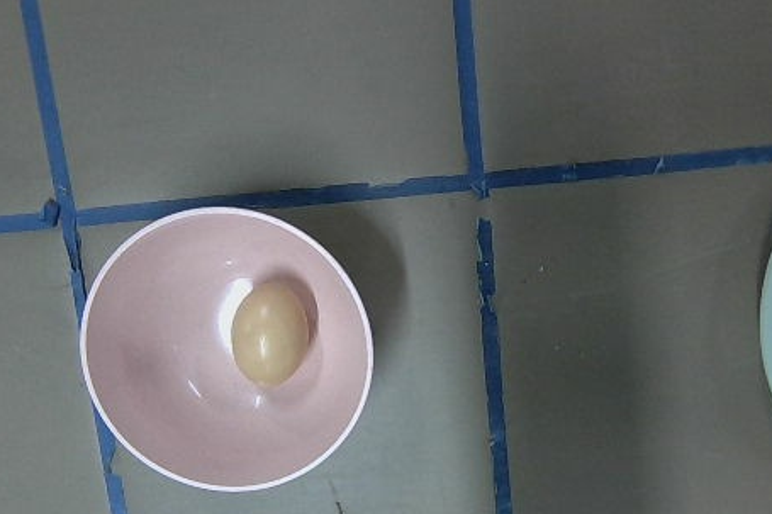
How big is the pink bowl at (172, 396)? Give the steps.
Physical span: about 14.8 cm
Opposite edges: (80, 349), (372, 349)
Span in the image = 372 - 80 = 292 px
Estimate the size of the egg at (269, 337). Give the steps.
Physical span: about 5.8 cm
Opposite edges: (269, 282), (269, 385)
Span in the image = 385 - 282 = 103 px
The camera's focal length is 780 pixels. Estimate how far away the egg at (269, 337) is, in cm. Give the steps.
Distance = focal length * physical span / span in the image = 780 * 5.8 / 103 = 43.9 cm
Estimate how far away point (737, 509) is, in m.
0.49
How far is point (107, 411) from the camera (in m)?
0.40
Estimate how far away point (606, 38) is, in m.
0.43
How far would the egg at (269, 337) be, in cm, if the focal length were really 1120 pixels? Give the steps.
Distance = focal length * physical span / span in the image = 1120 * 5.8 / 103 = 63.1 cm
